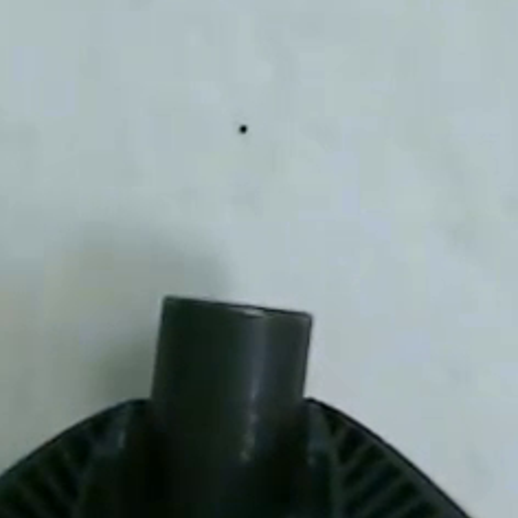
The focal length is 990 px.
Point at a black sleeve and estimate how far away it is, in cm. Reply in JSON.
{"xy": [231, 369], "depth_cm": 11.3}
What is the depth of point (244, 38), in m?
0.126
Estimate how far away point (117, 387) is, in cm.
13.0
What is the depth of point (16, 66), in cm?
12.3
